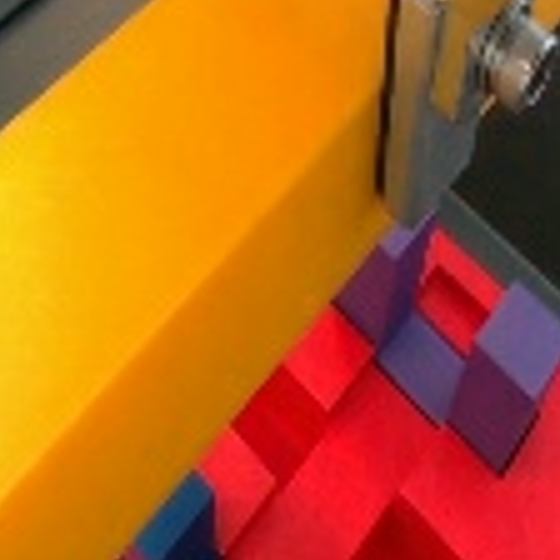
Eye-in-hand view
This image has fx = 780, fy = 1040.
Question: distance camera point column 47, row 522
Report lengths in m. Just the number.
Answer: 0.100

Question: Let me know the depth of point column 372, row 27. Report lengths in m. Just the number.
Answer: 0.123

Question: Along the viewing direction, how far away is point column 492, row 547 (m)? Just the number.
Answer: 0.333

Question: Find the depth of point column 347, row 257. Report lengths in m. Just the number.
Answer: 0.138

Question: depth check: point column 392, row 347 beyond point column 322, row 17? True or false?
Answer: true

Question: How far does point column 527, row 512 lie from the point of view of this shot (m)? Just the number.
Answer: 0.340

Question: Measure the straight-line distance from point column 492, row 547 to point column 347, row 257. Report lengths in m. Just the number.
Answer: 0.229

